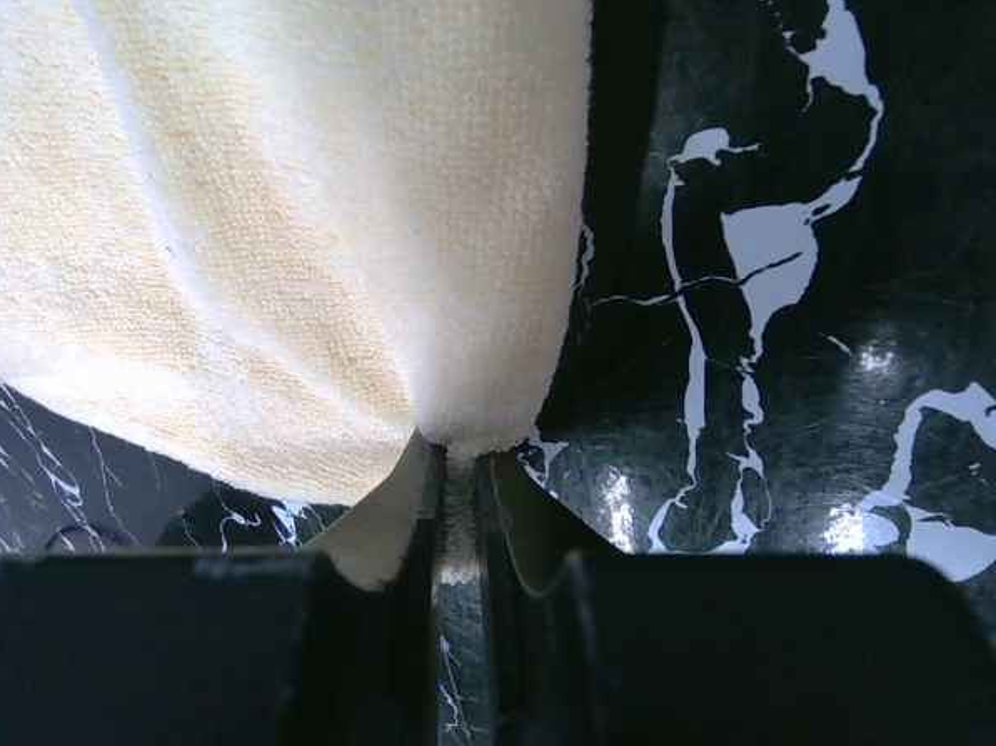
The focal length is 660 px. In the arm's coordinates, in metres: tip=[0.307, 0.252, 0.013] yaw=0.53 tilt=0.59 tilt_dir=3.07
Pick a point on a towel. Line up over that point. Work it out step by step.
Towel: at (256, 187)
Going straight down, the gripper lands at: (470, 426)
Error right in the picture ≈ -0.038 m
Error up in the picture ≈ 0.056 m
Picture right, in the arm's axes = (cos(yaw), sin(yaw)) = (cos(0.53), sin(0.53)) = (0.863, 0.506)
Picture up, in the arm's axes = (-sin(yaw), cos(yaw)) = (-0.506, 0.863)
Move = error right × picture right + error up × picture up = -0.038 × (0.863, 0.506) + 0.056 × (-0.506, 0.863) = (-0.061, 0.029) m
Goal = tip + move = (0.307, 0.252) + (-0.061, 0.029) = (0.246, 0.281) m
Length of the move = √((-0.061)² + 0.029²) = 0.068 m
Already lined up (within 0.02 m)? 0.068 ≥ 0.02, so no
